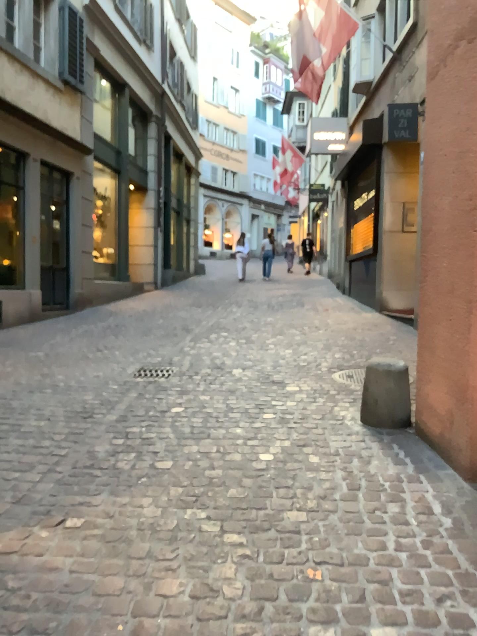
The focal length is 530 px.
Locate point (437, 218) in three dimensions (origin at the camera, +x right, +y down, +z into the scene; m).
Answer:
(1.12, -0.52, 3.00)

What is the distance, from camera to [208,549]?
2107mm

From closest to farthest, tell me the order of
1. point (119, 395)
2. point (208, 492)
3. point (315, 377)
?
point (208, 492)
point (119, 395)
point (315, 377)

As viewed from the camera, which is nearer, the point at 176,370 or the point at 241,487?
the point at 241,487

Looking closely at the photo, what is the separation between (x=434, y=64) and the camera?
3076mm

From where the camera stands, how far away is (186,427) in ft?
11.4

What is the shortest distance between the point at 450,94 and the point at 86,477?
111 inches

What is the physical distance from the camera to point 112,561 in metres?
2.03

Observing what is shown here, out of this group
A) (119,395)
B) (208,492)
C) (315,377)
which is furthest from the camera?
(315,377)

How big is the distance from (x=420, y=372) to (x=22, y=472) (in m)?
2.30

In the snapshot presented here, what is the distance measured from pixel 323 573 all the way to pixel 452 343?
1508 millimetres

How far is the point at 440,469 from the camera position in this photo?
2801 millimetres

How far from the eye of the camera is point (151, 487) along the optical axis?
8.67ft

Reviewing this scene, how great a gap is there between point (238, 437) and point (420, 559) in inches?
56.6

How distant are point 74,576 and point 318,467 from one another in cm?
137

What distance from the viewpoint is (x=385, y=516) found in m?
2.35

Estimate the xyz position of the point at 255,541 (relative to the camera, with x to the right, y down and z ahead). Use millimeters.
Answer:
(74, 931, 2158)

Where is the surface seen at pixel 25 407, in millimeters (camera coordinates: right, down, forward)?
(-1511, 685, 3799)

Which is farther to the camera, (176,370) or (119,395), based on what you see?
(176,370)

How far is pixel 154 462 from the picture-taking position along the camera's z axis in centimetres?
294

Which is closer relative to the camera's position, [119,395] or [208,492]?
[208,492]

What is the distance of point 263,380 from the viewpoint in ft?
15.2

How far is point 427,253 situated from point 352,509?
1513mm
